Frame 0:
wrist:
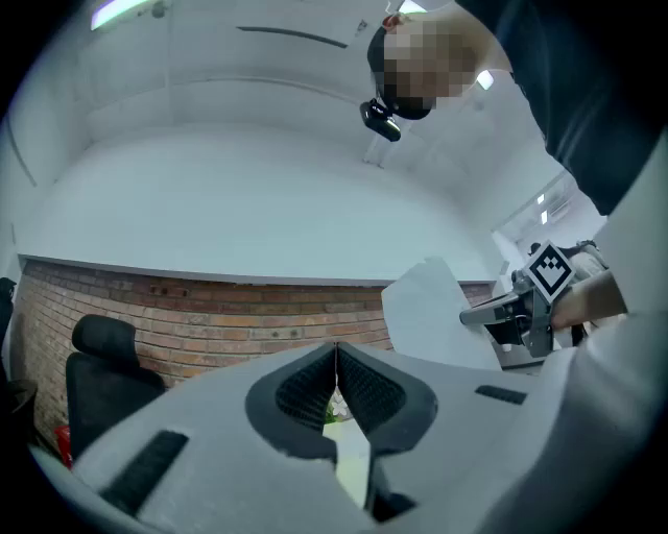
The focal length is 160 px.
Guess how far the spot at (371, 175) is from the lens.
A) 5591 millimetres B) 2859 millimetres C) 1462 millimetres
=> C
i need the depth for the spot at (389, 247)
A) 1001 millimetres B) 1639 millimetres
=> A
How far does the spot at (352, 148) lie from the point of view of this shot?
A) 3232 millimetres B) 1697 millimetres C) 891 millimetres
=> B
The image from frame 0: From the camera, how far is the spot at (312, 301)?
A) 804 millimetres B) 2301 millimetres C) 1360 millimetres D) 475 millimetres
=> A
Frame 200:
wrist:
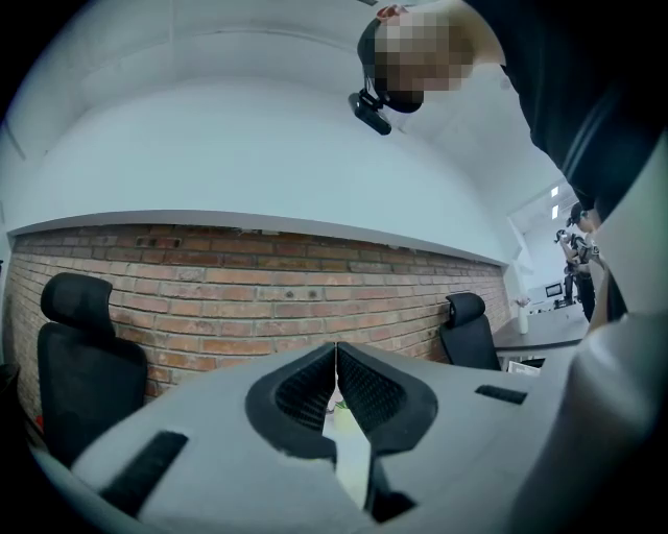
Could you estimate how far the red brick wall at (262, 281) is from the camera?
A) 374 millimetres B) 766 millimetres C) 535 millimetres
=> C
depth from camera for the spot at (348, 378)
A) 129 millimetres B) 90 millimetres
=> B
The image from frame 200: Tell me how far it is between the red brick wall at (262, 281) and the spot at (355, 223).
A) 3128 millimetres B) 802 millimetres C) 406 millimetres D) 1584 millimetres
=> C
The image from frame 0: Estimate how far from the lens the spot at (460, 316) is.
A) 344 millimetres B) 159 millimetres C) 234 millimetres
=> C
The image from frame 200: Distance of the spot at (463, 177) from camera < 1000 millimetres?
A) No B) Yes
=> A
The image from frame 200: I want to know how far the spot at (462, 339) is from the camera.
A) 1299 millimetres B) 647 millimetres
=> B
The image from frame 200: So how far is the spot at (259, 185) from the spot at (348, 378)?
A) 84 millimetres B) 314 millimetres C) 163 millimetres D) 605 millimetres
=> D
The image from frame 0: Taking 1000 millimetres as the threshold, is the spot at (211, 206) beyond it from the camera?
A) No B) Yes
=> A
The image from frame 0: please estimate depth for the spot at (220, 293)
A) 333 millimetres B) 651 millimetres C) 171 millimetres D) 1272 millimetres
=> B
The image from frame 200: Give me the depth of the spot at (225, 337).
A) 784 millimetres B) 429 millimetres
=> B
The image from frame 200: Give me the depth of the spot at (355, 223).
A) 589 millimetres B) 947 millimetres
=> A
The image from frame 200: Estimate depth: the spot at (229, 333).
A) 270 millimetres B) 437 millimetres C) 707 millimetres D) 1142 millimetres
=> B
